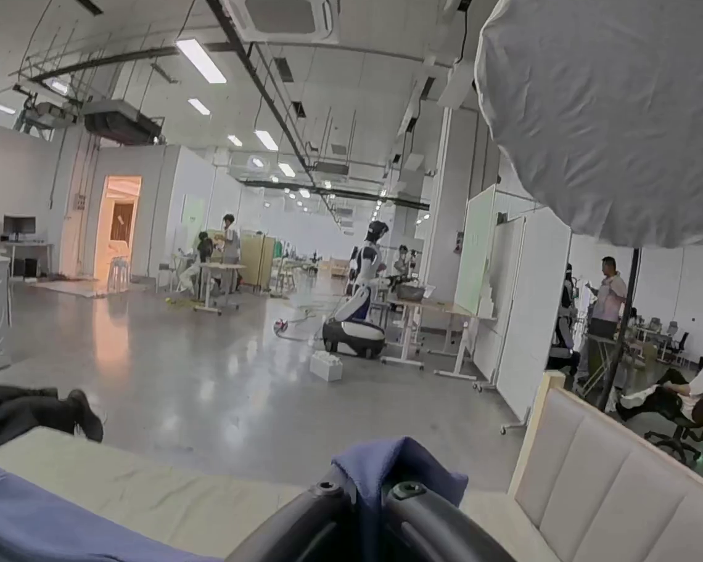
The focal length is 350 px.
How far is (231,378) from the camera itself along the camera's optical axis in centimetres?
279.7

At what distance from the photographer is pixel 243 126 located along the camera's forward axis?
7285mm

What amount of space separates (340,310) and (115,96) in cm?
646.7

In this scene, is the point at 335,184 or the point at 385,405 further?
the point at 335,184

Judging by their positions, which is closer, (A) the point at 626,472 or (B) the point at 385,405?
(A) the point at 626,472

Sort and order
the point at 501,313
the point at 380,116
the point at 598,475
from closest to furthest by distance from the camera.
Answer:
the point at 598,475 → the point at 501,313 → the point at 380,116

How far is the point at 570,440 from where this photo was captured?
2.079ft

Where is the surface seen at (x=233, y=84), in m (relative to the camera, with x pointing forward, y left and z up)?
(6.132, 2.378, 3.977)

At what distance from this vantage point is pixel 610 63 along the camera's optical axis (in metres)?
0.542

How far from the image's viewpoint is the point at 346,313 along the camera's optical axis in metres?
3.960

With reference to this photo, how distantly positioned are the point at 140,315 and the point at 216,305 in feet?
4.532

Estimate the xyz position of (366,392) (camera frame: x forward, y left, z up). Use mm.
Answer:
(2876, -124, -952)

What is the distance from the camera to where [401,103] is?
6.634m

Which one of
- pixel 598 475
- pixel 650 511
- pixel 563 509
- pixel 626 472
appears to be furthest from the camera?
pixel 563 509

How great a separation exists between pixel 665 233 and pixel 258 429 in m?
2.205

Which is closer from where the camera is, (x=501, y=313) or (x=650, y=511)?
(x=650, y=511)

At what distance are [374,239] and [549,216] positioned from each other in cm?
200.6

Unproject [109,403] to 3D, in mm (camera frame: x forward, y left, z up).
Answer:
(1908, 1652, -775)

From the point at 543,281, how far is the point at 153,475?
8.931ft

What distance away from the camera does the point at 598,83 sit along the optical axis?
1.944 feet

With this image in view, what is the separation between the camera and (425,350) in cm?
456.4

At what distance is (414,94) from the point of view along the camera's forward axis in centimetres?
581.5

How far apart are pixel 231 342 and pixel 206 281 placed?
6.895ft
